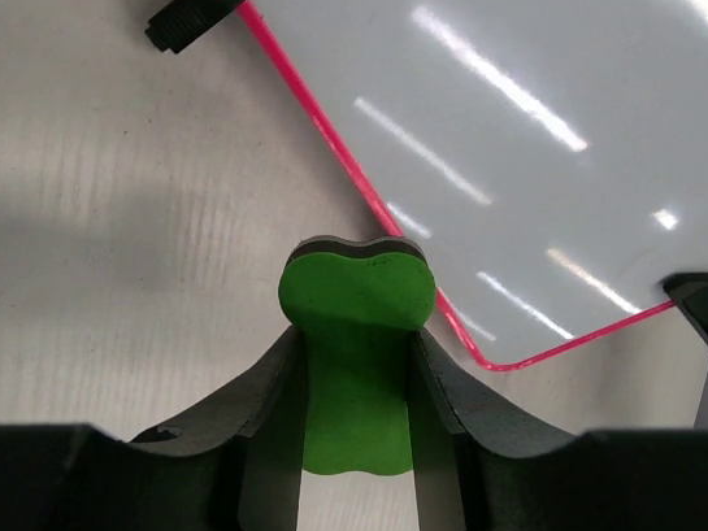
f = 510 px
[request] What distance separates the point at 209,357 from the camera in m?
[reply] 0.220 m
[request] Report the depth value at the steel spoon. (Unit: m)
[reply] I can't see the steel spoon here.
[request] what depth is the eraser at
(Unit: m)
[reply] 0.126 m
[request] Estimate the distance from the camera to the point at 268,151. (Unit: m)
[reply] 0.219 m
